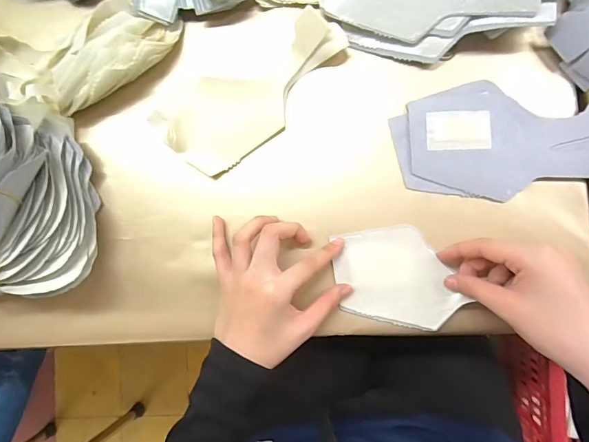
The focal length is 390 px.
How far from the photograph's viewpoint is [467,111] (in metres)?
0.349

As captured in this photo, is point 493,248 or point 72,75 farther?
point 72,75

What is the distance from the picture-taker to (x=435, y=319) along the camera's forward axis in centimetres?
34.7

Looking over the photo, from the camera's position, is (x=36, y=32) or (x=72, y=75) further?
(x=36, y=32)

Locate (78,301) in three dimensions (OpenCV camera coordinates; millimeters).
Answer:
(-213, 79, 381)

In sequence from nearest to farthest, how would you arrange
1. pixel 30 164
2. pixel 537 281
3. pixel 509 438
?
pixel 537 281 < pixel 30 164 < pixel 509 438

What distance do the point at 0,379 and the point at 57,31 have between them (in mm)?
488

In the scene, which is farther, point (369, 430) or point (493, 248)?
point (369, 430)

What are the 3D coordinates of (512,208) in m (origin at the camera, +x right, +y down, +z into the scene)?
(0.196, -0.011, 0.353)

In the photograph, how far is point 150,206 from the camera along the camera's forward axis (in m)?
0.374

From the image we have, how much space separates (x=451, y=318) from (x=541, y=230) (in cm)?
11.2

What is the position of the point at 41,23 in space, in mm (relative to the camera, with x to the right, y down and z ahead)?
(-257, -201, 388)

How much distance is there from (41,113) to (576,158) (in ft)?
1.590

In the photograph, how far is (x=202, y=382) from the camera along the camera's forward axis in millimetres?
338

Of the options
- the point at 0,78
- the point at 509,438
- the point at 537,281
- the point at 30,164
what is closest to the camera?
the point at 537,281

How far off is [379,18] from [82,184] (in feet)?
1.032

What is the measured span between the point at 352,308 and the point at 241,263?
111 mm

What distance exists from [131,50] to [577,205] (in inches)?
16.68

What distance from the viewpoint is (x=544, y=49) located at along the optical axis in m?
0.353

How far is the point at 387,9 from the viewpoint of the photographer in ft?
1.138

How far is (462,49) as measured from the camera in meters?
0.359

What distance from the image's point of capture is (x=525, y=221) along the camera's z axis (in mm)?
349

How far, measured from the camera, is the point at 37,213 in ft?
1.129
